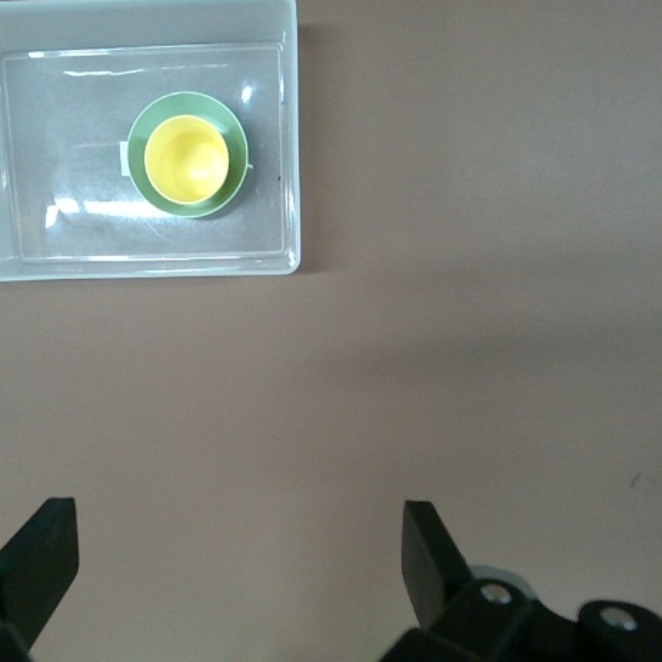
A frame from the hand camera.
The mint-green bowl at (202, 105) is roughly 118 millimeters across.
